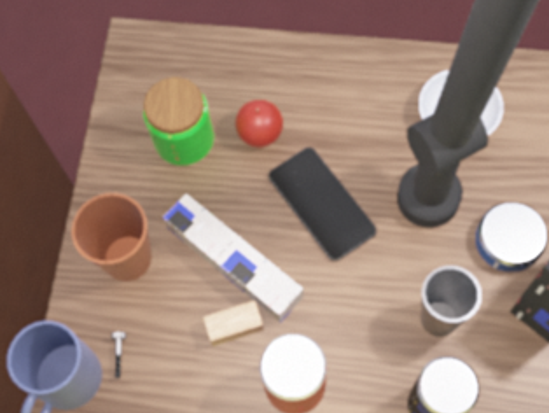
- quick q: the cup seen at (448, 300) under 2000 millimetres from the cam?
= Yes
- More than 2600 millimetres between the camera and the can seen at (511, 237)?
= No
- Estimate how far from the lens the mug seen at (49, 366) is. (Unit: mm) No need to be exact. Number only.
= 1088
- What's the z-distance of pixel (357, 214) from the camera? (Unit: mm) No need to be exact. Number only.
= 1143
- Which object, pixel (327, 403) or pixel (67, 6), has more distance to the camera?
= pixel (67, 6)
- Compute the depth of pixel (418, 205) in camera coordinates. (Unit: mm) No need to be exact. Number only.
= 1115
- How far from the camera would you say pixel (326, 139) is? (Unit: mm) No need to be exact. Number only.
= 1195
- Quick one: depth of pixel (11, 366)? (Unit: mm) No need to be exact. Number only.
= 985
